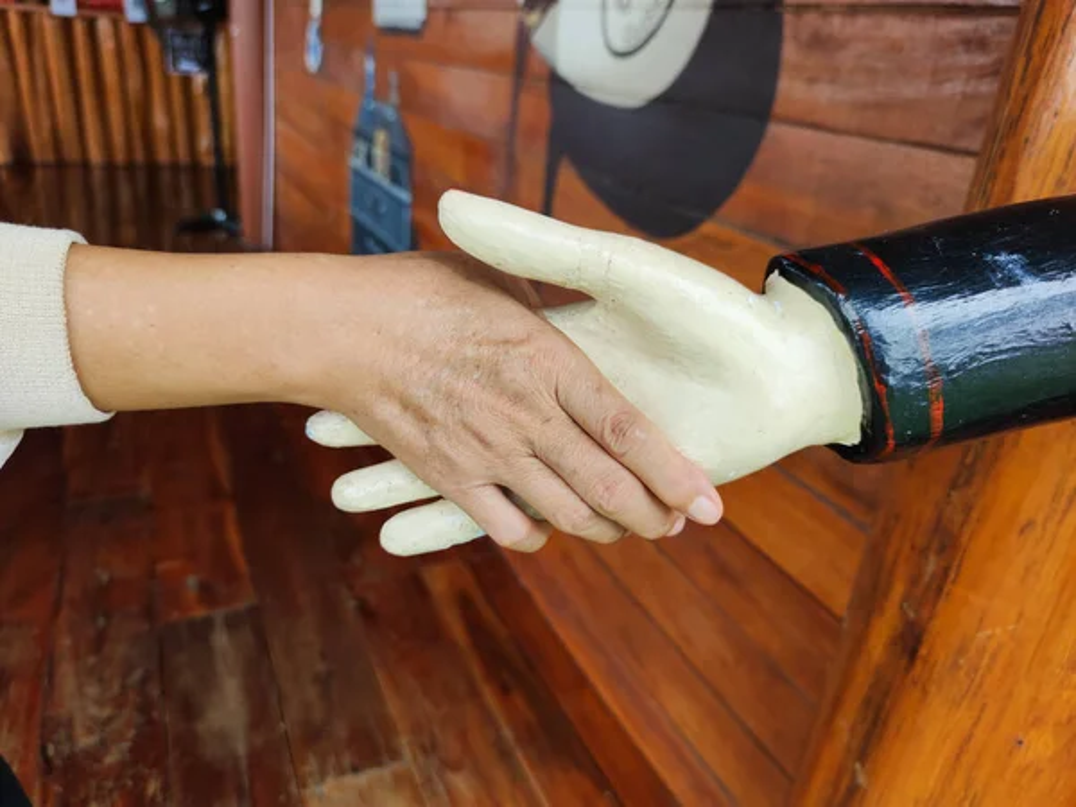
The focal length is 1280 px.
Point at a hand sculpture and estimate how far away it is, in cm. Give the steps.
Position in the image: (646, 354)
Edge pixels: (312, 418), (845, 343)
Apparent size = √((845 - 312)² + (418 - 343)²) = 538 px
Actual size ≈ 22.5 cm
Depth = focal length × actual size / apparent size = 1280 × 22.5 / 538 = 53.5 cm
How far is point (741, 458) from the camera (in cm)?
56.3
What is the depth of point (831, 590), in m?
0.824
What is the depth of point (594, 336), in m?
0.583
